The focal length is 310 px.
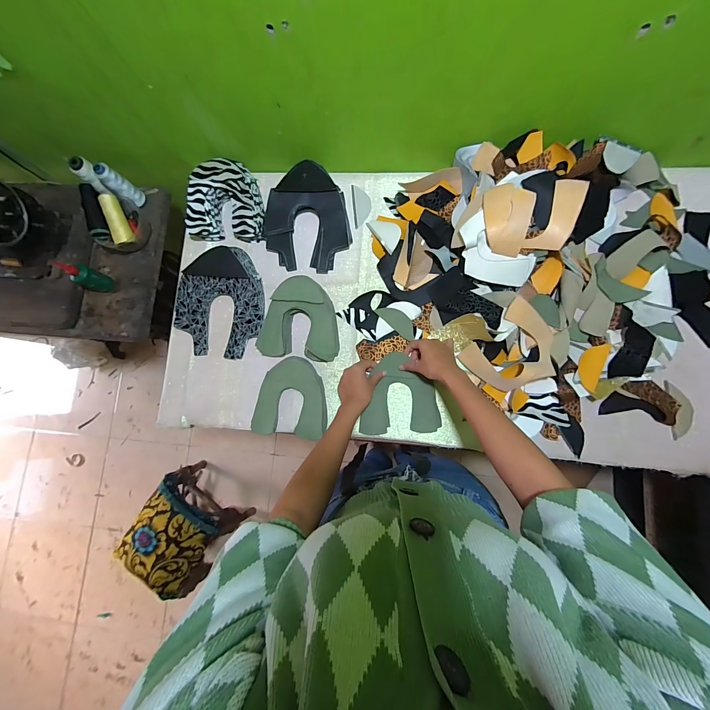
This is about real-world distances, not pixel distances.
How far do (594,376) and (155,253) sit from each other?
98.9 cm

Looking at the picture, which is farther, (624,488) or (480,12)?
(624,488)

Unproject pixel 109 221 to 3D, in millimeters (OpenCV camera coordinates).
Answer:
(-552, -300, 704)

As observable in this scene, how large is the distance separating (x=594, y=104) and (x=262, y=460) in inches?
58.58

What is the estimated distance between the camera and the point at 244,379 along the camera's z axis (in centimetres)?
69.1

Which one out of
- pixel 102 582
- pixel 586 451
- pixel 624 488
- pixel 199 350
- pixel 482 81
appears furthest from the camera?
pixel 102 582

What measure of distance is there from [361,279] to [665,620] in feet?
2.05

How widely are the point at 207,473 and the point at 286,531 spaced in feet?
4.05

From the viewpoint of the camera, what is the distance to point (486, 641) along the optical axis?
19.8 cm

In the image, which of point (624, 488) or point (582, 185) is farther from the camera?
point (624, 488)

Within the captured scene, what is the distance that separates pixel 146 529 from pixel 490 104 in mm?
1434

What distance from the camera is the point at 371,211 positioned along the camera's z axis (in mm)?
714

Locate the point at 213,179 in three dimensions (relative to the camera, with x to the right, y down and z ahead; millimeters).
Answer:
(-307, -383, 682)

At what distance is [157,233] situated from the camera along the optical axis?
0.77 metres

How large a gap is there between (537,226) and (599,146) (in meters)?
0.17

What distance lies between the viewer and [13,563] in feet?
4.49

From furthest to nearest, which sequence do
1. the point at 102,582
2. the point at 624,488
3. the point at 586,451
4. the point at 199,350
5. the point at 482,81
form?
1. the point at 102,582
2. the point at 624,488
3. the point at 199,350
4. the point at 586,451
5. the point at 482,81

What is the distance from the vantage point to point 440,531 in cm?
28.0

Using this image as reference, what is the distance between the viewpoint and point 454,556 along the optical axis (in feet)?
0.82

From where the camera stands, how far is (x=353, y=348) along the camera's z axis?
26.61 inches

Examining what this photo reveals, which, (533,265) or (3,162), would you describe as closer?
(533,265)

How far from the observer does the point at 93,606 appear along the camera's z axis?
1318mm

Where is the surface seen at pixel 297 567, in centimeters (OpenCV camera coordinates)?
(-4.8, 17.8, 26.3)
